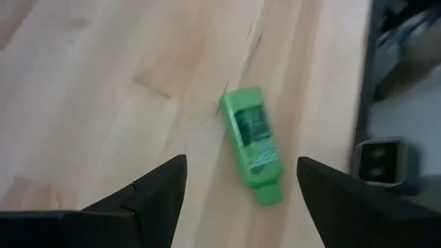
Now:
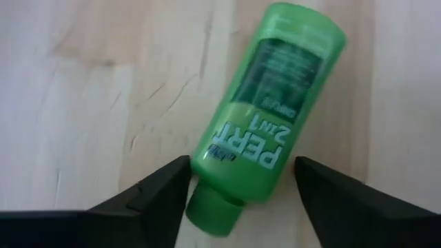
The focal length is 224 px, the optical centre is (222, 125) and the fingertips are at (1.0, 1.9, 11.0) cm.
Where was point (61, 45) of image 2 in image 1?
[141, 79]
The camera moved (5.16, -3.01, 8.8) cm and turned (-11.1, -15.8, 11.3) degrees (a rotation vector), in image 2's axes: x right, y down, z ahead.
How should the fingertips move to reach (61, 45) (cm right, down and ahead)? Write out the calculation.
Match in image 1: (141, 79)
Lens distortion: small
With the camera's turn undone = (141, 79) rotated by (11.1, 15.8, -11.3) degrees = (192, 47)
Parallax in x = 192 - 61 = 131 px
Pixels from centre = 192 - 222 = -30 px
Depth = (focal length * move right - pixels from centre * move ahead) / parallax = (224 * 5.16 - (-30) * 8.8) / 131 = (1155.84 - (-264)) / 131 = 1419.84 / 131 = 10.8 cm
Right of the camera = (x - centre x) * depth / focal length = (61 - 222) * 10.8 / 224 = -7.8 cm
Down from the camera = (y - centre y) * depth / focal length = (45 - 125) * 10.8 / 224 = -3.9 cm
From the fingertips = (right, down, depth) - fingertips = (-7.8, -3.9, 10.8) - (1.0, 1.9, 11.0) = (-8.8, -5.8, -0.2) cm
Between the fingers? no
